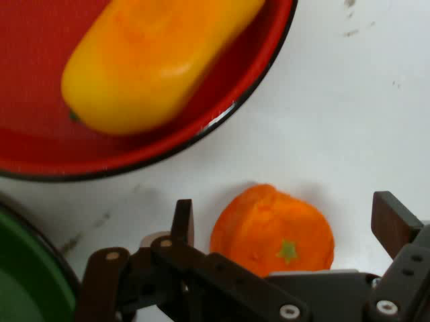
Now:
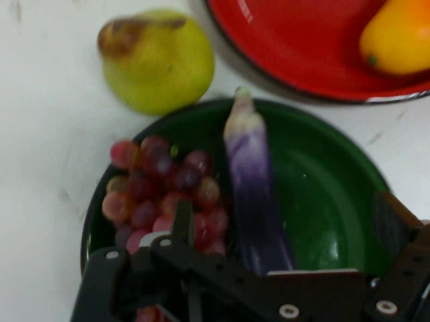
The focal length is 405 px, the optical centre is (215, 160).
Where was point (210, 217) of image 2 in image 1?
out of view
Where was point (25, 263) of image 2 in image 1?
out of view
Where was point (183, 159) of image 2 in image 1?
out of view
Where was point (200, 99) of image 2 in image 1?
out of view
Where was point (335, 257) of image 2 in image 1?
out of view
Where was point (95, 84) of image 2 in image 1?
out of view
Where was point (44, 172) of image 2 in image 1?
out of view
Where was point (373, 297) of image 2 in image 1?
on the gripper
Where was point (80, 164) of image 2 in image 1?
out of view
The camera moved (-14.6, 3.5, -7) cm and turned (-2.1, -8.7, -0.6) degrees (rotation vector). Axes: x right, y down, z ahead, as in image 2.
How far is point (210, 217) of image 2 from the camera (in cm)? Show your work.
Match in image 1: out of view, so can't triangulate
Depth by eye ≈ 28.2 cm
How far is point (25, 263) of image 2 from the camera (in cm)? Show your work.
Match in image 1: out of view, so can't triangulate
Depth by eye ≈ 32.1 cm
